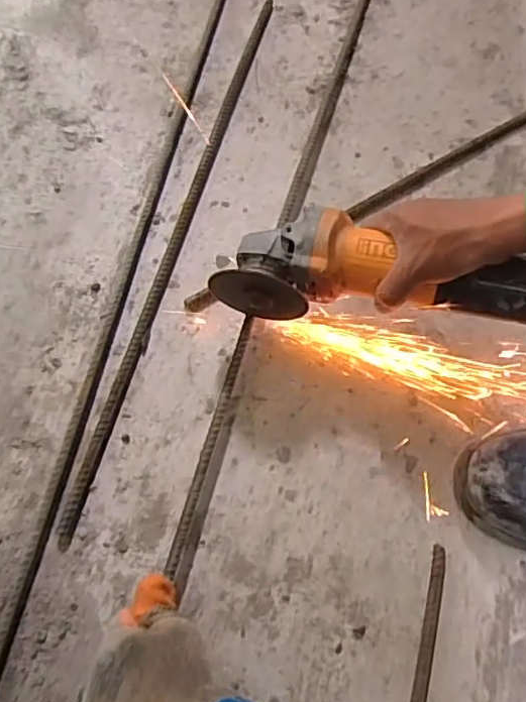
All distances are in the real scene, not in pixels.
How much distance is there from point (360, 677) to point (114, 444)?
0.907 ft

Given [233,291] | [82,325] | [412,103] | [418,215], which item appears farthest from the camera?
[412,103]

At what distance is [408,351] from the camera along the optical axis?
57.1cm

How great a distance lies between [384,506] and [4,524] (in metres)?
0.322

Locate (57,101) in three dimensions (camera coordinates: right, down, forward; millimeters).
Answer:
(-238, -288, 685)

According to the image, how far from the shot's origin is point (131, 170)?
2.141ft

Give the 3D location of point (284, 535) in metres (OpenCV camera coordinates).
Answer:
(0.018, 0.156, 0.505)

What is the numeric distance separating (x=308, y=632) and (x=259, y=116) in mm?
544

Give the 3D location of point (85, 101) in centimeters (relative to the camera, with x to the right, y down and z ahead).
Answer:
(-20.6, -29.0, 68.9)

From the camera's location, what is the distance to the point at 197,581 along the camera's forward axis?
485 mm

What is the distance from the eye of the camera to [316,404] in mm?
555

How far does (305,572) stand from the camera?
0.494m

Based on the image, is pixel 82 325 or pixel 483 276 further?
pixel 82 325

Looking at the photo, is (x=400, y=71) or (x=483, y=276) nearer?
(x=483, y=276)

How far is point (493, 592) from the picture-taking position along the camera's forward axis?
1.619 feet

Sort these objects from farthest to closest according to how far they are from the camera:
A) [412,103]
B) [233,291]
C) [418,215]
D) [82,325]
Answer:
[412,103]
[82,325]
[233,291]
[418,215]

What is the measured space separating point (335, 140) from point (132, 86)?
24.8 centimetres

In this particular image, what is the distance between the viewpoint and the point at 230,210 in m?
0.638

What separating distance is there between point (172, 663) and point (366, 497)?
21.6 cm

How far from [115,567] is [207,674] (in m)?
0.143

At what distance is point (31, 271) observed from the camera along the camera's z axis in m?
0.592

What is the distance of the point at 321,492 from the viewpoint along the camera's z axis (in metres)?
0.521

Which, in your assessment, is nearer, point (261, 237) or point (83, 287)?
point (261, 237)
